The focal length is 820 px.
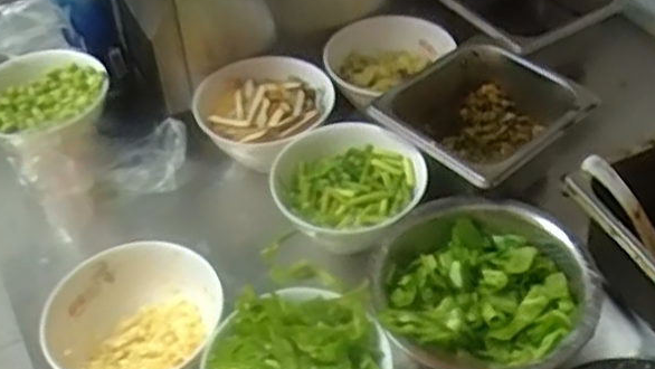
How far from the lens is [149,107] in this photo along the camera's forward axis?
3.263 ft

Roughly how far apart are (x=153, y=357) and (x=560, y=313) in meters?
0.34

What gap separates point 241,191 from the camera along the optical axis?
86.8 cm

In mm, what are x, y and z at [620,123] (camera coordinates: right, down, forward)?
(353, -73, 974)

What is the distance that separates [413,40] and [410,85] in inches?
5.39

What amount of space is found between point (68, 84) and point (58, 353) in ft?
1.20

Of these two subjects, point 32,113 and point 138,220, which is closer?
point 138,220

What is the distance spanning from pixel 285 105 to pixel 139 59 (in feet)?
0.71

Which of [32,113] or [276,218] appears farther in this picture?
[32,113]

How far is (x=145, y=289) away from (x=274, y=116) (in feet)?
0.71

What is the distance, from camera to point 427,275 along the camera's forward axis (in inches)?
26.94

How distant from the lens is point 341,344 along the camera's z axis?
62.3 centimetres

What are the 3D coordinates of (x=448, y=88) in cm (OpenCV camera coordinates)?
(12.5, -9.9, 84.1)

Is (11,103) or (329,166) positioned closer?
(329,166)

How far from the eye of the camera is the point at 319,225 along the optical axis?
0.74 metres

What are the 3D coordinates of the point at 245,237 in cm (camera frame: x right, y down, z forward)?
(-8.3, 5.3, 82.7)

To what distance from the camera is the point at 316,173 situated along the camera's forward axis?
2.600 feet

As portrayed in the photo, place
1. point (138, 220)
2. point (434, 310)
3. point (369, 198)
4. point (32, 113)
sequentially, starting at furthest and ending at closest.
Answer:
point (32, 113) > point (138, 220) > point (369, 198) > point (434, 310)

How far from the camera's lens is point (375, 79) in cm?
91.6

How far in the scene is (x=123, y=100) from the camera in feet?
3.21

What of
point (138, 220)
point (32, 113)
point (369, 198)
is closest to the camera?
point (369, 198)

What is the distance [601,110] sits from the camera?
96.0 cm

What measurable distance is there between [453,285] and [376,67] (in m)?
0.32
